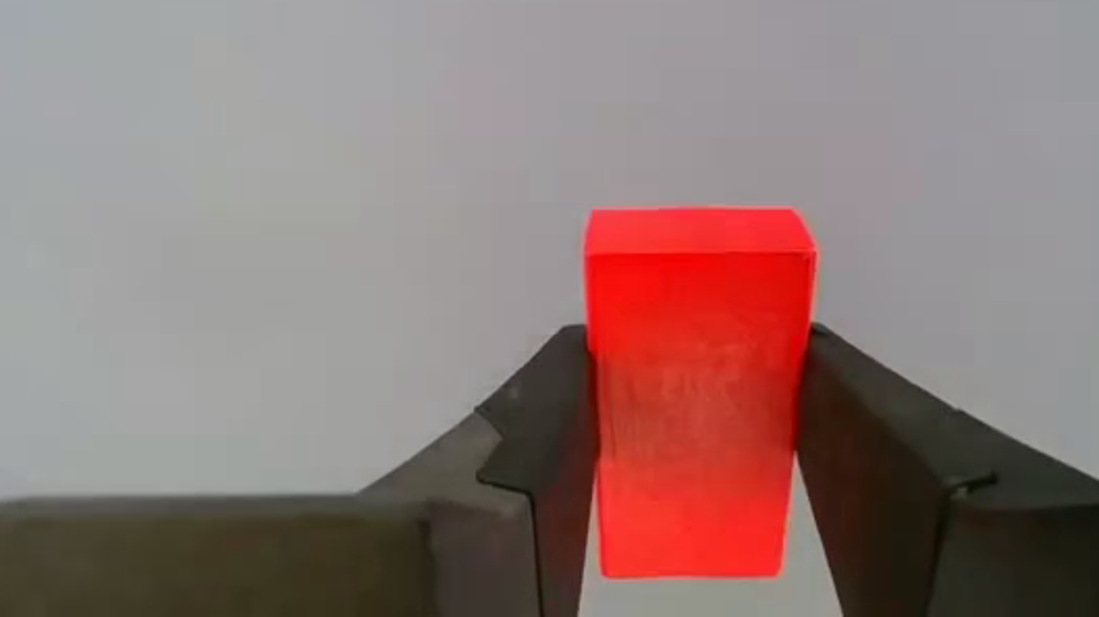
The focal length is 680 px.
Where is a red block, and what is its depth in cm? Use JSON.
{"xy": [699, 368], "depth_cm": 9.3}
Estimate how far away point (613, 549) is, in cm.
10.4
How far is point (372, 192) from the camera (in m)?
0.17
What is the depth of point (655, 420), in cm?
9.6
